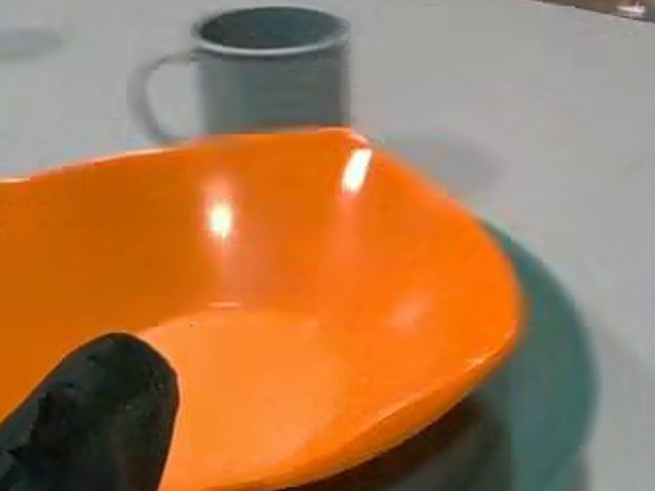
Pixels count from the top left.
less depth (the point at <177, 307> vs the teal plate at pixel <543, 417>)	The teal plate at pixel <543, 417>.
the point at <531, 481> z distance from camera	21.3 cm.
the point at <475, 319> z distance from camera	23.4 cm.
